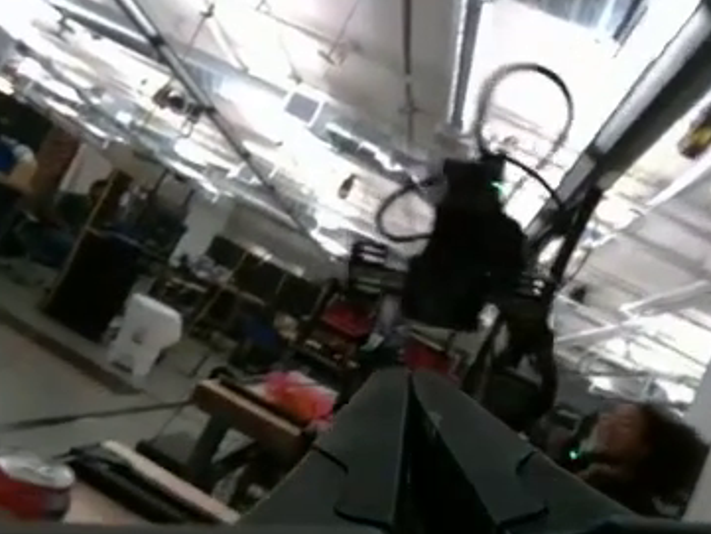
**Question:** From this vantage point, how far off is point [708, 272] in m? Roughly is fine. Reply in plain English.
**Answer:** Approximately 4.7 m.

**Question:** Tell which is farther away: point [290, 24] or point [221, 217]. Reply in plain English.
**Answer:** Looks like point [221, 217].

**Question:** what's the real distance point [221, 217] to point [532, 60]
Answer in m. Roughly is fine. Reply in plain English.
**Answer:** Estimated: 3.1 m.

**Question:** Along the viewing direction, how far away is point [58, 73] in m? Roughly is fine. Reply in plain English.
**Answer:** Roughly 5.4 m.

